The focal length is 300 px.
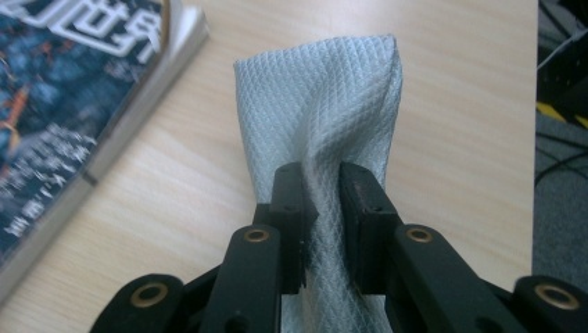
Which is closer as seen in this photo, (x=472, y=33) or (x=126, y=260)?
(x=126, y=260)

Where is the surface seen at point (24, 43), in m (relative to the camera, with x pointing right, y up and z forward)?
(-0.176, 0.080, 0.196)

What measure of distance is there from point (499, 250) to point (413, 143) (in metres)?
0.081

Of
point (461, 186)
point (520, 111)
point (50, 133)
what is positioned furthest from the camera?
point (520, 111)

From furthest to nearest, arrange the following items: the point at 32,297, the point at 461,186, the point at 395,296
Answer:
the point at 461,186 > the point at 32,297 > the point at 395,296

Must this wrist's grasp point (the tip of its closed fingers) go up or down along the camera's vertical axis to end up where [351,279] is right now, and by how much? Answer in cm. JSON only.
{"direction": "down", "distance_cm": 2.6}

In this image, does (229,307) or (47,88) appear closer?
(229,307)

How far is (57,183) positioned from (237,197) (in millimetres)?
94

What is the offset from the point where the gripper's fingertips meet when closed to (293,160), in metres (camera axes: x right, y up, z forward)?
(-0.009, 0.009, 0.007)

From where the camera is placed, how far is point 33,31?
0.201 metres

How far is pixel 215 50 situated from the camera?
0.223 meters

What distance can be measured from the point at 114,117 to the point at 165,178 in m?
0.048

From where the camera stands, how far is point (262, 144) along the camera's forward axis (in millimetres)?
127

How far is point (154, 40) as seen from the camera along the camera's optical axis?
0.668ft

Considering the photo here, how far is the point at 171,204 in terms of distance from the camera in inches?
6.69

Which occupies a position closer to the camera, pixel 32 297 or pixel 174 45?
pixel 32 297

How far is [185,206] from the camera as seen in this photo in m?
0.171

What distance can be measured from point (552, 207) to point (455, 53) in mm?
1033

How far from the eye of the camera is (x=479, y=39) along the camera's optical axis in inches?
10.02

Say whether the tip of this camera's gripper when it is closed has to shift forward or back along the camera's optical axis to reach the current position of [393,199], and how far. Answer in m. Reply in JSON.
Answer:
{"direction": "forward", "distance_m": 0.070}

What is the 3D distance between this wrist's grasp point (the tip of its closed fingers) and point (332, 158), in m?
0.019

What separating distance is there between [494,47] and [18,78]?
1.140ft

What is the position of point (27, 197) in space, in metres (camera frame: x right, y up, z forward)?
(-0.136, -0.016, 0.153)

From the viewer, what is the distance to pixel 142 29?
0.208m

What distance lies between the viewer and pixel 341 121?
0.308 ft

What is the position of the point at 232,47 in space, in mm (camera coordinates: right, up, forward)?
(-46, 89, 226)

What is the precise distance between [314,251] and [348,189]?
0.021 m
